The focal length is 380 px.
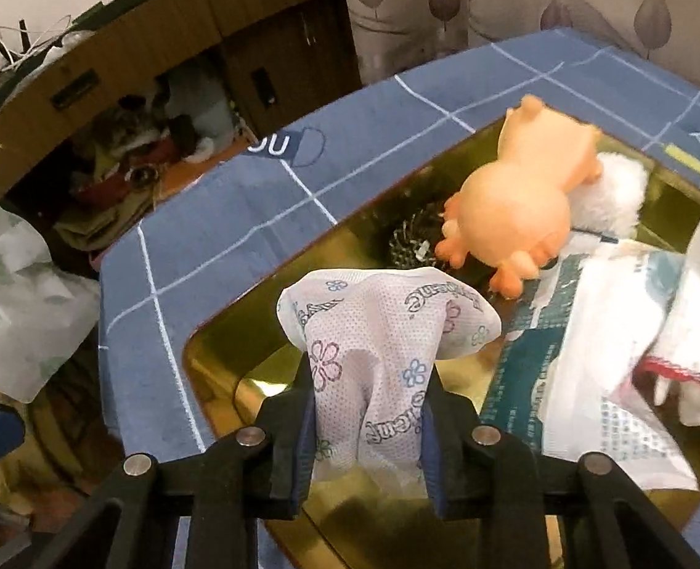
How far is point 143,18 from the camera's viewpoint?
447 millimetres

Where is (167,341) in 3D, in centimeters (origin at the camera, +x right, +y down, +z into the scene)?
(-10.8, 3.5, 20.5)

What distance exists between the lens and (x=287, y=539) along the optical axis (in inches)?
3.72

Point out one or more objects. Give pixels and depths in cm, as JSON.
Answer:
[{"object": "white fluffy ball", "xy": [620, 194], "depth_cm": 14.0}, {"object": "tin", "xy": [220, 342], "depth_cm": 15.3}, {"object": "blue checked tablecloth", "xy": [220, 231], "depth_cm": 24.8}, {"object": "dark metal scrubber", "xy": [417, 243], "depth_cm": 17.6}, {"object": "orange toy pig", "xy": [522, 212], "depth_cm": 12.9}, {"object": "white flowered cloth", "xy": [386, 348], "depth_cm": 10.4}]

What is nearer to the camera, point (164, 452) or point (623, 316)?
point (623, 316)

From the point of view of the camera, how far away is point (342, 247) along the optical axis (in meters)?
0.167

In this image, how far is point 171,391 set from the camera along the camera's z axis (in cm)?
18.6

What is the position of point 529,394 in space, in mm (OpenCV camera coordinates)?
(62, 39, 117)

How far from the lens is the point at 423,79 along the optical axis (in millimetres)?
295

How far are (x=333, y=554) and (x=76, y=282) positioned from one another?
81.8 centimetres

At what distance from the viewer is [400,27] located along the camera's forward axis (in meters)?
0.523

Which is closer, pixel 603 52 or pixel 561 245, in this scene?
pixel 561 245

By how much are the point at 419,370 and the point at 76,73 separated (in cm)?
69.5

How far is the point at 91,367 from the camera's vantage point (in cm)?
59.7

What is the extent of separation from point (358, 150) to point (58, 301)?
641mm

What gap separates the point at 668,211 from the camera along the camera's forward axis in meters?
0.150

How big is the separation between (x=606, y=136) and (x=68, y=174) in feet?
3.677
